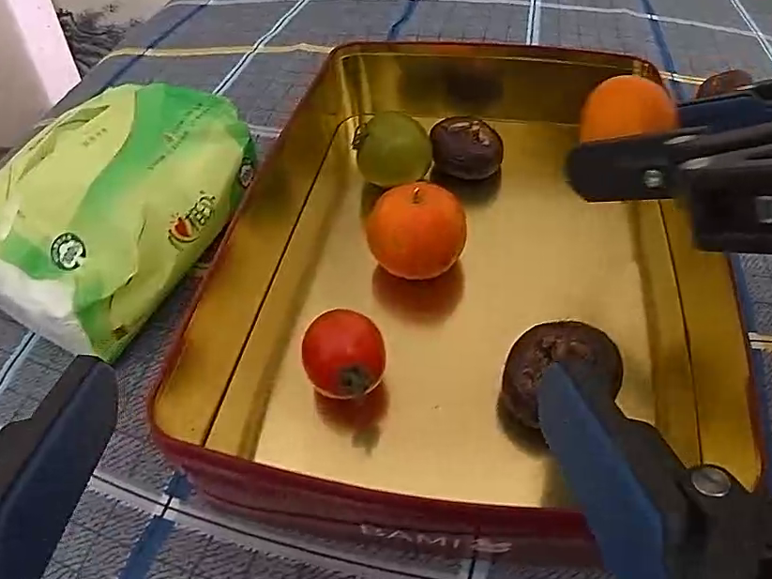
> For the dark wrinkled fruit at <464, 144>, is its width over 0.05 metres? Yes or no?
no
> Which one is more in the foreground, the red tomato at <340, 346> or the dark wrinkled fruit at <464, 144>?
In this photo, of the red tomato at <340, 346> and the dark wrinkled fruit at <464, 144>, the one closer to the camera is the red tomato.
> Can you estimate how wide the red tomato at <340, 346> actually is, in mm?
The real-world width of the red tomato at <340, 346> is close to 28 millimetres.
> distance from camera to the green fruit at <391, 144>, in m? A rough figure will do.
In this image, the depth of the green fruit at <391, 144> is roughly 0.27 metres.
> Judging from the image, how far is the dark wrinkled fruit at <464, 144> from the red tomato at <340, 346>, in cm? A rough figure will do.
The vector from the dark wrinkled fruit at <464, 144> to the red tomato at <340, 346> has a length of 13 centimetres.
